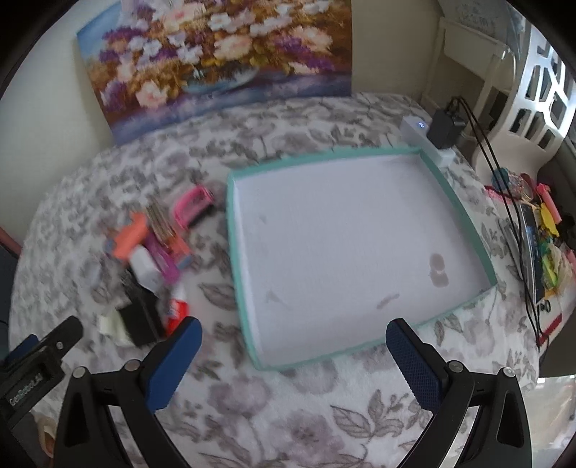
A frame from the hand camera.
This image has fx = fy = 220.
the black plug seen at (441, 131) to the teal-rimmed white tray seen at (248, 288) straight line (mm) = 369
farther object (the black plug seen at (441, 131) | the spot at (318, 430)) = black plug seen at (441, 131)
depth at the teal-rimmed white tray seen at (248, 288) (mm) = 229
farther one between the spot at (424, 376) and the spot at (339, 158) = spot at (339, 158)
the spot at (245, 124) distance to camera (mm) = 361
range to the spot at (179, 316) (mm) = 203
the spot at (179, 316) to the spot at (359, 377) dist (mm) = 193
